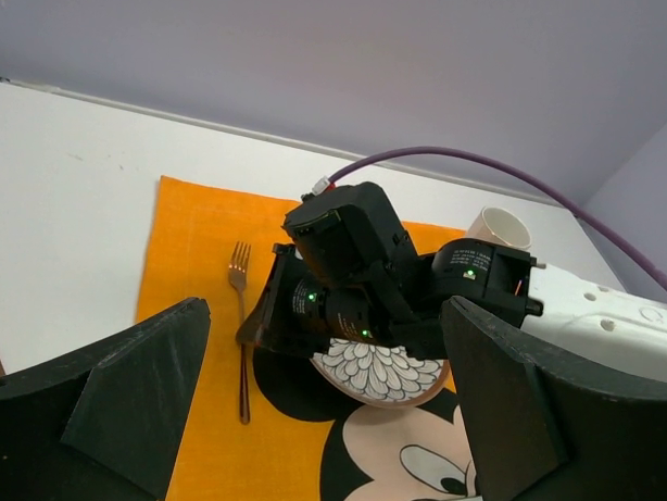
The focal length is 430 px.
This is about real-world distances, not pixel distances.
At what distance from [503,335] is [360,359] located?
15.81 inches

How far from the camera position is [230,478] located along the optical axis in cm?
36.7

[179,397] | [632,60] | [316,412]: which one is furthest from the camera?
[632,60]

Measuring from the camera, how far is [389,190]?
75.9 cm

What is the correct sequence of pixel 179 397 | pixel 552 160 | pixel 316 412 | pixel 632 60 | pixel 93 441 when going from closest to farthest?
pixel 93 441 < pixel 179 397 < pixel 316 412 < pixel 632 60 < pixel 552 160

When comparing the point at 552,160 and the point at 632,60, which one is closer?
the point at 632,60

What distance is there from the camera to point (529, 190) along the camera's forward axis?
95.2cm

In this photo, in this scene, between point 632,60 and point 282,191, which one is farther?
point 632,60

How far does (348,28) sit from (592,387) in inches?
26.64

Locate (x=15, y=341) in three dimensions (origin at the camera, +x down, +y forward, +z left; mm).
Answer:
(83, 384, 287)

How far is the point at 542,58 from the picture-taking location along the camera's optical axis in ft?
2.350

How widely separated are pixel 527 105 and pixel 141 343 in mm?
846

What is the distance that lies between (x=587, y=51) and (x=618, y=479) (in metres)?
0.850

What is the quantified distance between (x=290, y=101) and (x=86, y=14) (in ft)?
1.000

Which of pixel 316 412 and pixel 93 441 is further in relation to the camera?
pixel 316 412

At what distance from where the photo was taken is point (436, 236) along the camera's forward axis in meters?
0.712

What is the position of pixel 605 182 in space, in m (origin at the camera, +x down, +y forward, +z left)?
(-0.157, 0.959, -0.626)

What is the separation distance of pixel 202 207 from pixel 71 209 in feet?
0.495

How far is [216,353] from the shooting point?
440 mm

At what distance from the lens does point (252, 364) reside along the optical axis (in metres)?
0.446

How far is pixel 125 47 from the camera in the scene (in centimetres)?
62.3

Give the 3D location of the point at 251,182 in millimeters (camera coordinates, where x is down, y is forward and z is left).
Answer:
(-103, 645, 123)

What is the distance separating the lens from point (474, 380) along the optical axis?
0.117 metres
